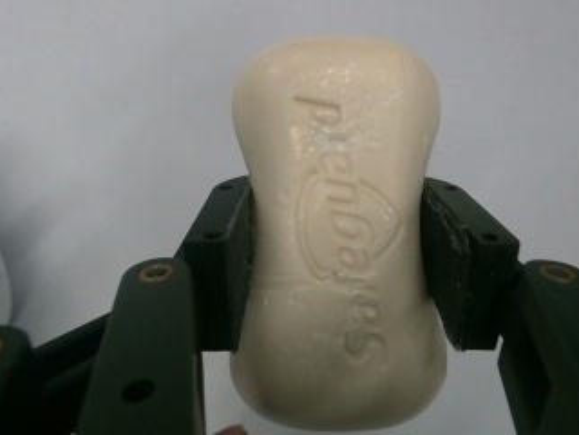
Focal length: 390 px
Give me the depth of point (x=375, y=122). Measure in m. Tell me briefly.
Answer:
Maybe 0.081 m.
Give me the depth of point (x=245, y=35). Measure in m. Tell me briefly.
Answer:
Maybe 0.218 m.
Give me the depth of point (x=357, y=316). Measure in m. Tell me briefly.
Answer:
Maybe 0.080 m.
